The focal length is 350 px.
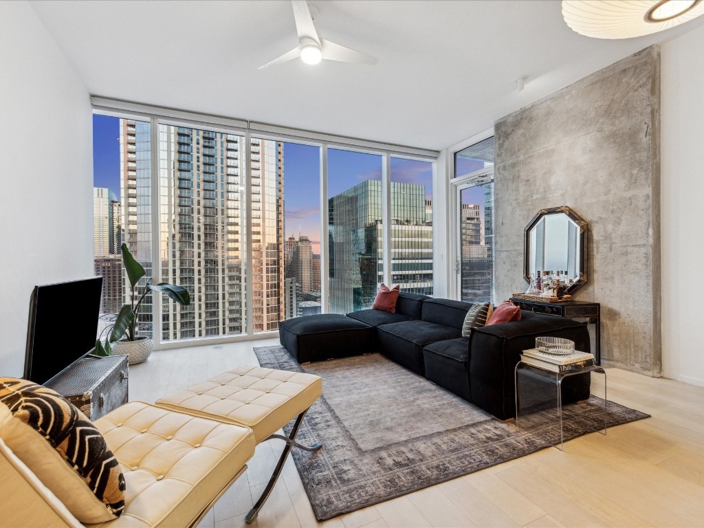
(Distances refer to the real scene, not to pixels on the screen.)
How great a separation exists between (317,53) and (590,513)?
3.18m

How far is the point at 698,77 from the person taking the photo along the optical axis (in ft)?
9.70

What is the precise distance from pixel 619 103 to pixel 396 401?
3.56 meters

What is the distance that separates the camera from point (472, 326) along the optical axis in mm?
3008

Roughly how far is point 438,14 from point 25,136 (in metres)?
3.06

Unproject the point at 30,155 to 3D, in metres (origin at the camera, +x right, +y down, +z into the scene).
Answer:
(-2.20, -0.75, 2.35)

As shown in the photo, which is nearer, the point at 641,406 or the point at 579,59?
the point at 641,406

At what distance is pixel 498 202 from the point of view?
15.9ft

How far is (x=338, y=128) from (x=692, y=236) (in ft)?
13.6

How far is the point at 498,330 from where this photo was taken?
93.3 inches

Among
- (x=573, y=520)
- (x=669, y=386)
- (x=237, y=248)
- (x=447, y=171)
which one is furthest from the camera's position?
(x=447, y=171)

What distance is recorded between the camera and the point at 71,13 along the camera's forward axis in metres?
2.57

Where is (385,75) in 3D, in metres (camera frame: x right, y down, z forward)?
(0.34, -1.95, 3.58)

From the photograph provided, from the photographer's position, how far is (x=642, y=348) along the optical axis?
10.6ft

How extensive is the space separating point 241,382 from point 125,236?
3318 millimetres

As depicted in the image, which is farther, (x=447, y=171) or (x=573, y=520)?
(x=447, y=171)

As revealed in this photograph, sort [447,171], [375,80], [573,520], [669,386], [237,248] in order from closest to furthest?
[573,520]
[669,386]
[375,80]
[237,248]
[447,171]

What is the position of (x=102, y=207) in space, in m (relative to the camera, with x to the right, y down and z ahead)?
(-2.94, -0.66, 4.04)

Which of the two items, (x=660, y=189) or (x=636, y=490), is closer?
(x=636, y=490)

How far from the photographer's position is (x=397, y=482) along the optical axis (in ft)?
5.62

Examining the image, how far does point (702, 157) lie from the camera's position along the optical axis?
294 centimetres

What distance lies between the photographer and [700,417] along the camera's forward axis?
93.2 inches

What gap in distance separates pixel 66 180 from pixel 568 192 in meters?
5.02
